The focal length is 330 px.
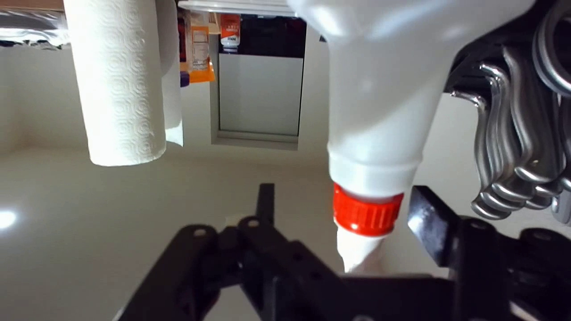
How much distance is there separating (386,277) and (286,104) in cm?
453.4

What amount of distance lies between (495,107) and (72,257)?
3498 millimetres

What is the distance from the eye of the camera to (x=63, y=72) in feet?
13.325

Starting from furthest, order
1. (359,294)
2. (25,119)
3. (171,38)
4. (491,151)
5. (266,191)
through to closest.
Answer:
1. (25,119)
2. (171,38)
3. (491,151)
4. (266,191)
5. (359,294)

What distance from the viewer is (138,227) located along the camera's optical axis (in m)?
3.378

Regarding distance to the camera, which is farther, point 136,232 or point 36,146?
point 36,146

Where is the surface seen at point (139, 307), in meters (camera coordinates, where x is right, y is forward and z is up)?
(-0.036, 0.081, -0.036)

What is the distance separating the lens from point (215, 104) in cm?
462.9

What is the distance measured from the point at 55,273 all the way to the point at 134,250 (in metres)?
0.624

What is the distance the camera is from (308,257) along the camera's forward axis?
94 mm

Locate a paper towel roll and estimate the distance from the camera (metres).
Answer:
[117, 84], 0.528 metres

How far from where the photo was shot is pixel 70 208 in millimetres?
3496

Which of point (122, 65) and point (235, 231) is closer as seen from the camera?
point (235, 231)

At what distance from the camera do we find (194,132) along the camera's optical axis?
4711 mm

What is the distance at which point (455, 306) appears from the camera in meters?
0.075

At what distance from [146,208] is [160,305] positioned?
3893 millimetres

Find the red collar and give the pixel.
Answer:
(366, 211)

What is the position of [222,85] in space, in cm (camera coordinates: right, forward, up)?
(-87.9, 461.0, 108.0)

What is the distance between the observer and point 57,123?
430.3 centimetres
